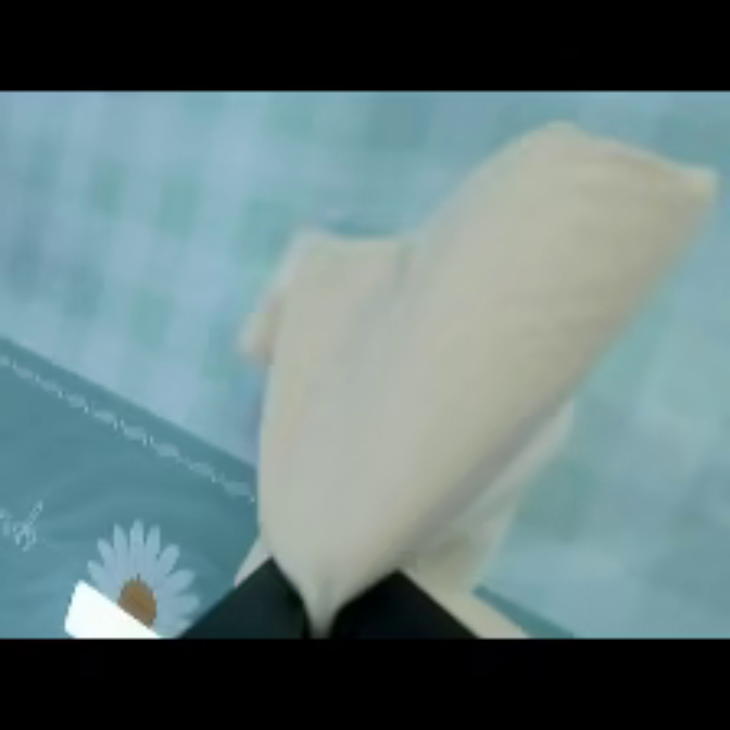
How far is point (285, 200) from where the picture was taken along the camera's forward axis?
1.508ft

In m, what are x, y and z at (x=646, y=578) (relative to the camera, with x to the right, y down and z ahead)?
(0.159, 0.084, 0.362)

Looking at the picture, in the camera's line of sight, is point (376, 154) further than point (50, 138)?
No

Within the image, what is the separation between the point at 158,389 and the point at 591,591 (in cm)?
31.6

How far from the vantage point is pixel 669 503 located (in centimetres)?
35.3

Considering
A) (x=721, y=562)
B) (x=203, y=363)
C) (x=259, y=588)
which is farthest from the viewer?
(x=203, y=363)

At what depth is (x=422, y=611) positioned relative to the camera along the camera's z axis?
143mm

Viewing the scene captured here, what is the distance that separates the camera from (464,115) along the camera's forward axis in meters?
0.39

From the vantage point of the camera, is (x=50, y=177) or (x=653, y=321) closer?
(x=653, y=321)

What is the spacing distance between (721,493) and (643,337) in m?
0.08

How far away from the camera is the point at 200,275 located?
50.6 centimetres

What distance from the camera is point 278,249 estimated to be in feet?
1.54

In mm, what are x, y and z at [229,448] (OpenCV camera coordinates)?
(-58, 29, 501)

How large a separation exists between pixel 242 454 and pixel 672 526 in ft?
0.85

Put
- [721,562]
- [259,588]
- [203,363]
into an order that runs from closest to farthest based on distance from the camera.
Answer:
[259,588] < [721,562] < [203,363]

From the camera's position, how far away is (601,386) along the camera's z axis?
0.36m

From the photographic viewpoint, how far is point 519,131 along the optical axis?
0.37m

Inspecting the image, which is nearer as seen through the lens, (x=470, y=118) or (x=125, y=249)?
(x=470, y=118)

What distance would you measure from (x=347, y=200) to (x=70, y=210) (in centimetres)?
25.4

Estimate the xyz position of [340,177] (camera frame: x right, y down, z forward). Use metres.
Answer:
(0.014, -0.133, 0.434)

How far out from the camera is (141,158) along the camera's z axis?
1.740 feet

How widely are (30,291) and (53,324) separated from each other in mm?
39

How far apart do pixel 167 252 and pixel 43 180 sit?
0.487 feet
